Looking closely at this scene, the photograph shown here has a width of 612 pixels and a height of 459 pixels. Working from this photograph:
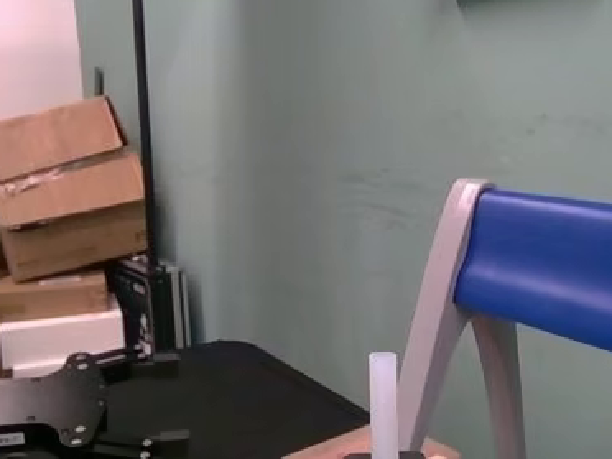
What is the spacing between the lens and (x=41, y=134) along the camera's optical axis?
70.53 inches

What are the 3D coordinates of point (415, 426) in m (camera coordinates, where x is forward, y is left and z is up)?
(0.368, -0.063, -0.114)

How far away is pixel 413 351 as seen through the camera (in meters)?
0.379

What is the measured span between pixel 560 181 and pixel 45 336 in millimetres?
1409

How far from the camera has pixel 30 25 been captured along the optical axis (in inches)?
97.49

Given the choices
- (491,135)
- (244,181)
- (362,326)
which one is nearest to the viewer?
(491,135)

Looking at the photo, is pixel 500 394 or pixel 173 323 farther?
pixel 173 323

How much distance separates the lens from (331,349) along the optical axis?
125.6cm

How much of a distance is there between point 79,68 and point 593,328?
101.55 inches

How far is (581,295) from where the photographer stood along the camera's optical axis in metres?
0.307

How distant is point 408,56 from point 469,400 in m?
0.519

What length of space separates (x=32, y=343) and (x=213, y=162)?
2.202 feet

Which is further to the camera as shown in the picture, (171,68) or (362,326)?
(171,68)

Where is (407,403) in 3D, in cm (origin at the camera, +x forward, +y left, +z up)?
(37.5, -5.9, -10.2)

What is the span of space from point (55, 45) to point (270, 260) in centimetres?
160.0

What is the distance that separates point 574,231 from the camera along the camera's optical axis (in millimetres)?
316

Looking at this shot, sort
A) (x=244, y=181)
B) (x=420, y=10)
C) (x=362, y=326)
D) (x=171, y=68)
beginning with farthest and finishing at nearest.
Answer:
(x=171, y=68)
(x=244, y=181)
(x=362, y=326)
(x=420, y=10)

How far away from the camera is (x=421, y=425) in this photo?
0.370 m

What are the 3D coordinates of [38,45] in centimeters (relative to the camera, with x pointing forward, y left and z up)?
(250.0, 100.2, 69.2)

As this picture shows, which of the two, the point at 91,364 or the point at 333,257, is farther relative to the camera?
the point at 333,257

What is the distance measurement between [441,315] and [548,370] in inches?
20.18

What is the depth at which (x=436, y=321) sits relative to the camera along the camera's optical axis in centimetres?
37.0

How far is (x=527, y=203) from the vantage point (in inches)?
13.46
